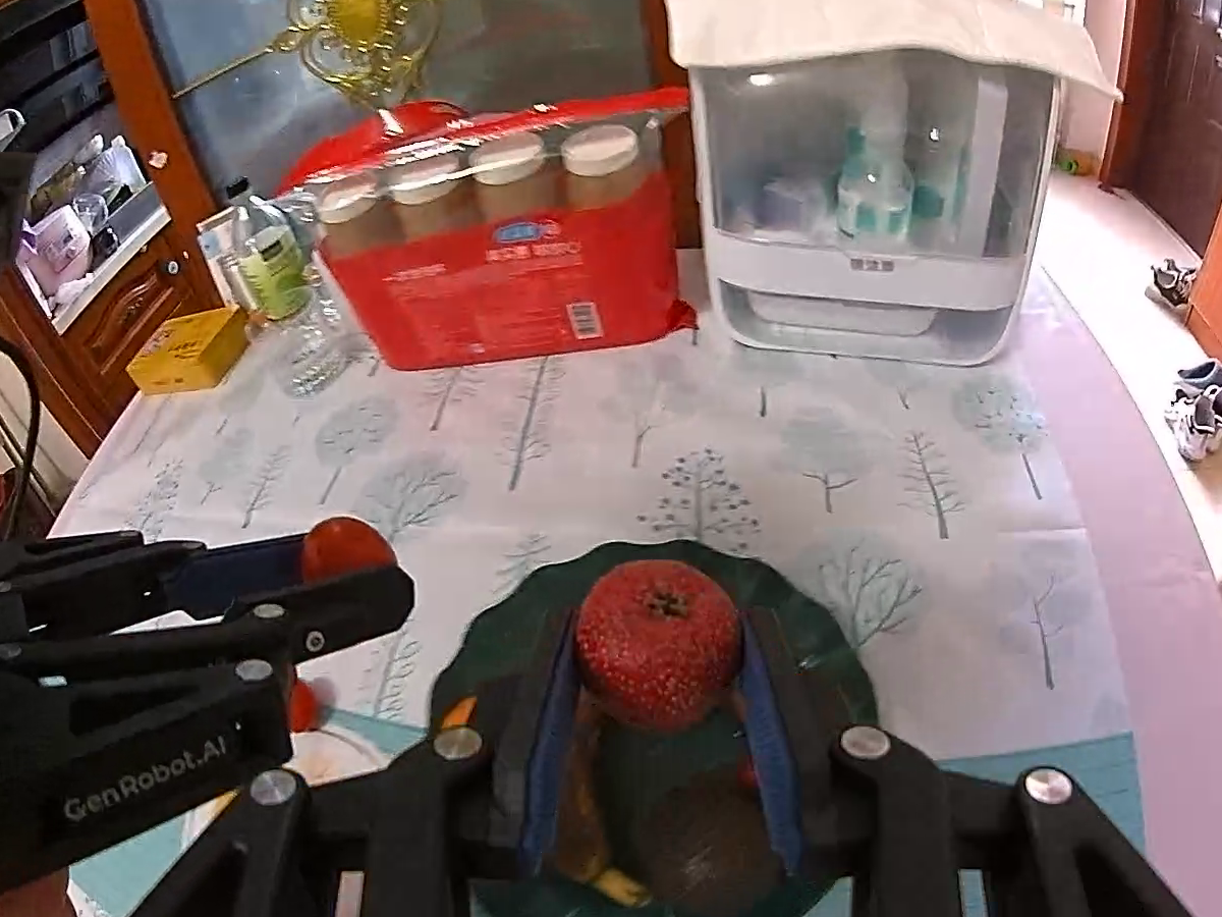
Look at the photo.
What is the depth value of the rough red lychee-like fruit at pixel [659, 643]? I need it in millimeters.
103mm
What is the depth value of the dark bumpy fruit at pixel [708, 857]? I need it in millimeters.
223mm
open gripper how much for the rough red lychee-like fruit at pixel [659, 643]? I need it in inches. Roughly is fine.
1in
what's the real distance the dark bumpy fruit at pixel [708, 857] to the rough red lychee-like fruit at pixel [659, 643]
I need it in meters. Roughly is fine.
0.18m
